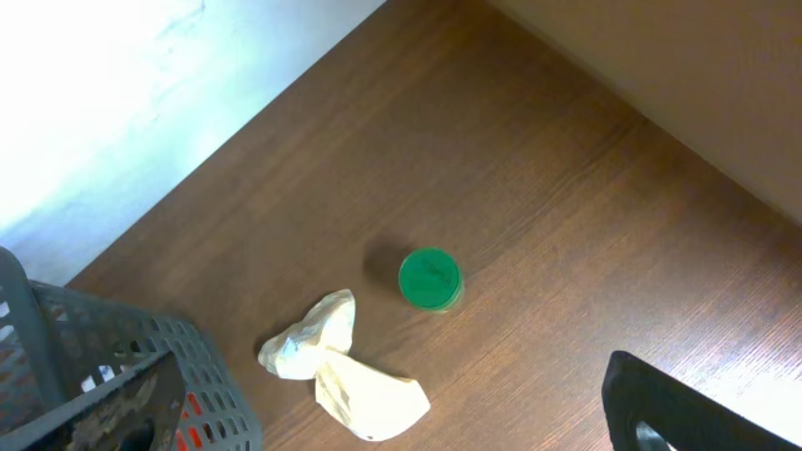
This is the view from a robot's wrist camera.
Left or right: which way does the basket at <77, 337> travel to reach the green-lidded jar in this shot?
Right.
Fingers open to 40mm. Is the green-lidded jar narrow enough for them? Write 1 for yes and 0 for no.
0
